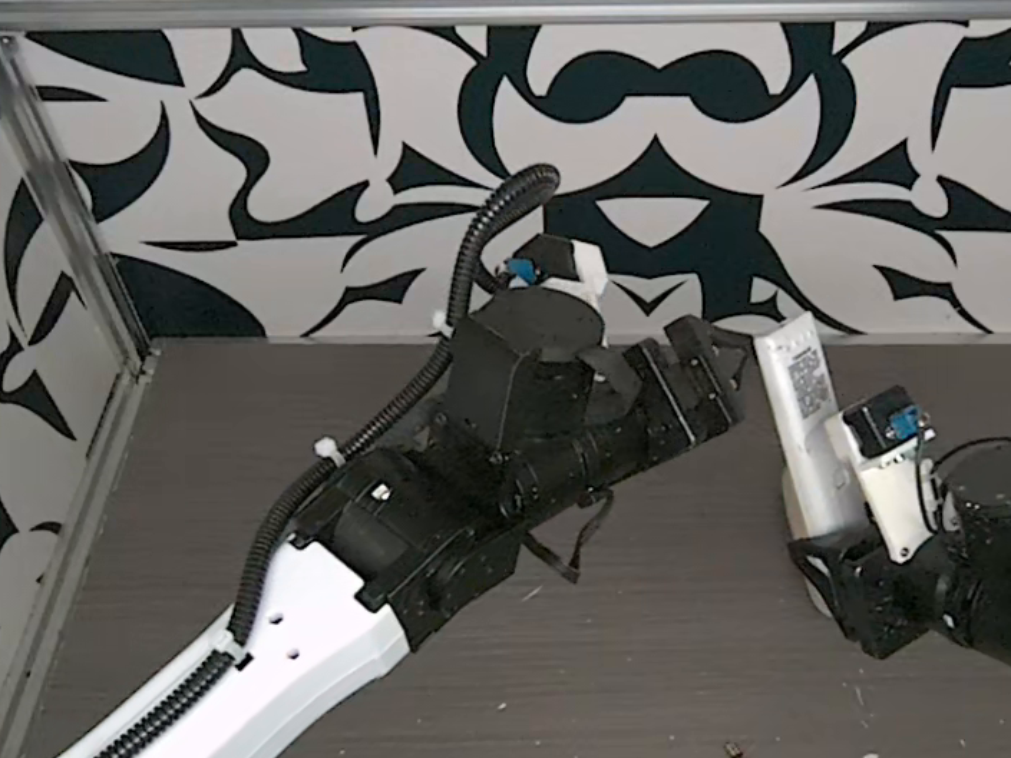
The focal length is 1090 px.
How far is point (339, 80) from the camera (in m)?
1.03
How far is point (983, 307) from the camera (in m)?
1.25
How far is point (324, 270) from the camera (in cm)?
119.9
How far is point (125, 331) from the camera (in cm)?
123.2
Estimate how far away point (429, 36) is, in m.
1.00
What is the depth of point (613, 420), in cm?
58.6
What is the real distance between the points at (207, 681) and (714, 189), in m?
0.84
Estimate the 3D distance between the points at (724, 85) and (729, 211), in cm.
14.9
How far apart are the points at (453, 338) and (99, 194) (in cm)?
81.2
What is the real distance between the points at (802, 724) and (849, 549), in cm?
36.8
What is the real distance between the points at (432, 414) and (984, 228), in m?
0.84
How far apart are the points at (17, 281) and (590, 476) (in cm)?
77.0
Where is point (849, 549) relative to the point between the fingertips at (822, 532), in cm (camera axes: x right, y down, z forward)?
-0.3, 0.3, -9.1
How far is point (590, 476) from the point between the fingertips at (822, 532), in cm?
21.2
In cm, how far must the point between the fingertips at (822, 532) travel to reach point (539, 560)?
22.8
